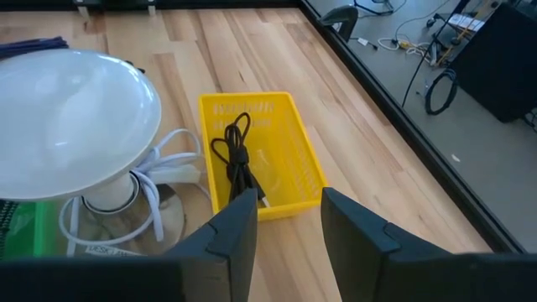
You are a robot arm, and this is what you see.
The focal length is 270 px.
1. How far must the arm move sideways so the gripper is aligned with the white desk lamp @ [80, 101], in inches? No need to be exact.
left 4 inches
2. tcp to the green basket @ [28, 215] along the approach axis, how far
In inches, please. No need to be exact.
approximately 4 inches
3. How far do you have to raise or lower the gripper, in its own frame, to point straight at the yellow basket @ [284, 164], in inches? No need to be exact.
down 3 inches
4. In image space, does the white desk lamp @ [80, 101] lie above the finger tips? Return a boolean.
true
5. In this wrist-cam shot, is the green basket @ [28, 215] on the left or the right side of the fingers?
left
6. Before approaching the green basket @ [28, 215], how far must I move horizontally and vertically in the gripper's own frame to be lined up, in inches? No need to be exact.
left 9 inches / down 3 inches
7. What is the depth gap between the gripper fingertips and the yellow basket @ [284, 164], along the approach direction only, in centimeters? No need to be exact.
approximately 22 centimeters
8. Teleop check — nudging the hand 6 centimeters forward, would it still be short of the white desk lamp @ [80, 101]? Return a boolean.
false
